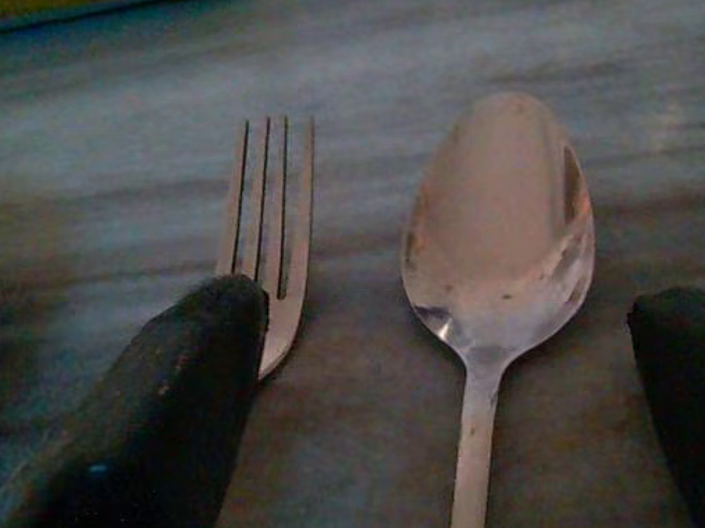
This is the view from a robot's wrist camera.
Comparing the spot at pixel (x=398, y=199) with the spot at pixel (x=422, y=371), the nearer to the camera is the spot at pixel (x=422, y=371).
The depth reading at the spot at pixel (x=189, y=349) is 7.2 cm.
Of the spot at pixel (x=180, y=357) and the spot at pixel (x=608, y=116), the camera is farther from the spot at pixel (x=608, y=116).
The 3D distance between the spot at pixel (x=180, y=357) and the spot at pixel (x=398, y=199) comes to 8.2 cm.
